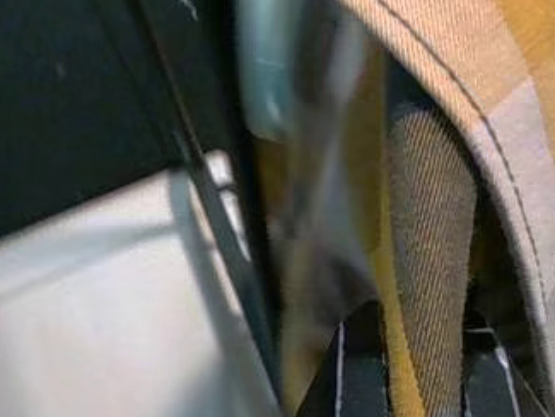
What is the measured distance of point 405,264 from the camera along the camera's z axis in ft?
0.25

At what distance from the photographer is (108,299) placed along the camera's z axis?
2.982 feet

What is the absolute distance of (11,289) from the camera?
0.93m

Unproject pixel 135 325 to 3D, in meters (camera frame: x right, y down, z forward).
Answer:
(-0.174, 0.147, 0.888)

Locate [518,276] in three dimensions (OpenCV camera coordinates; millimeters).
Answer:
(29, 8, 82)

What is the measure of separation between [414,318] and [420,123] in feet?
0.07

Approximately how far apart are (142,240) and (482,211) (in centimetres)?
89.7

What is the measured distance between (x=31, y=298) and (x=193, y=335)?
21.7cm

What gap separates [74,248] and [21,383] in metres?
0.18

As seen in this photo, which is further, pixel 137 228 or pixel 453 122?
pixel 137 228

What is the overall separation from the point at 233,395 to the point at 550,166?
788 mm

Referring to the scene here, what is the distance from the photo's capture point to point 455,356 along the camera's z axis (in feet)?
0.24

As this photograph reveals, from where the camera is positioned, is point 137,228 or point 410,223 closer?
point 410,223

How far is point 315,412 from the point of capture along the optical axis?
0.246 feet

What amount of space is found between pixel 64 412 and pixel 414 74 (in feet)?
2.78

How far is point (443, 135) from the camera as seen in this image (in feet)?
0.24

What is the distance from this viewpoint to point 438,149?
75 millimetres

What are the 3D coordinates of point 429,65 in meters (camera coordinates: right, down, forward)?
(0.016, -0.015, 0.073)

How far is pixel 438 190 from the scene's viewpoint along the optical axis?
7.4 centimetres

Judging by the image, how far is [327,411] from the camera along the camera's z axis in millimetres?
74

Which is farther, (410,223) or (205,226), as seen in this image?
(205,226)
